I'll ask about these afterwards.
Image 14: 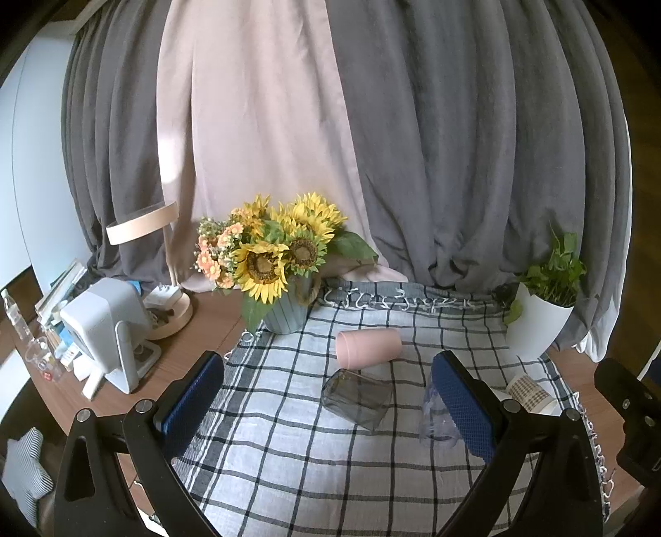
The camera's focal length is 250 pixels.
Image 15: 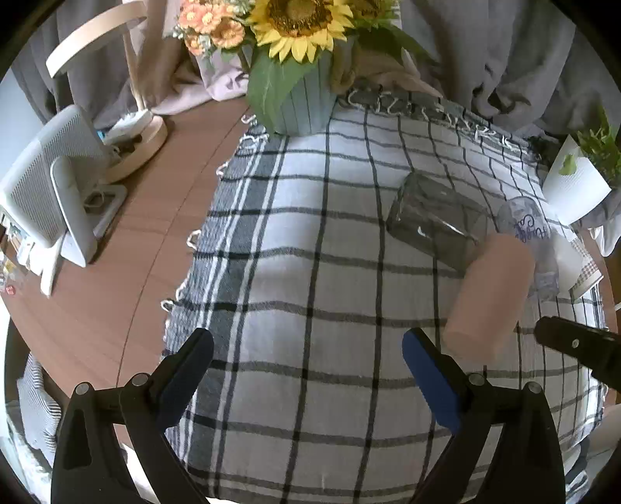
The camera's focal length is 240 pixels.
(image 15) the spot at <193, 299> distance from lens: 20.6 centimeters
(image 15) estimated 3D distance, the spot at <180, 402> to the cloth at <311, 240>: 18.6 centimeters
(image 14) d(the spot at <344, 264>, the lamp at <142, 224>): 46.6 centimeters
